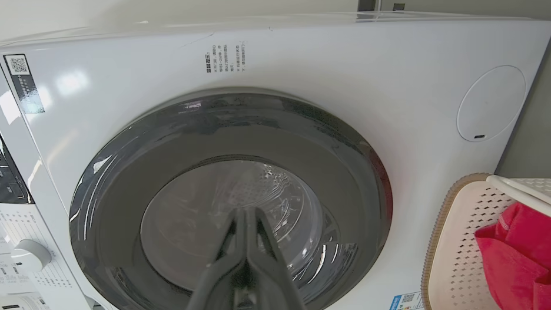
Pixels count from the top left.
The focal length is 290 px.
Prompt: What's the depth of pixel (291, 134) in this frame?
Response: around 38.2 centimeters

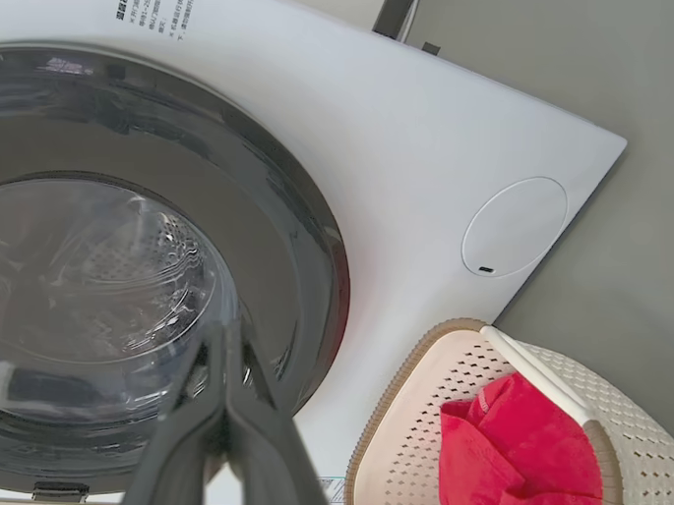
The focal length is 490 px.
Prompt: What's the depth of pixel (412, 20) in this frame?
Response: around 97.2 centimeters

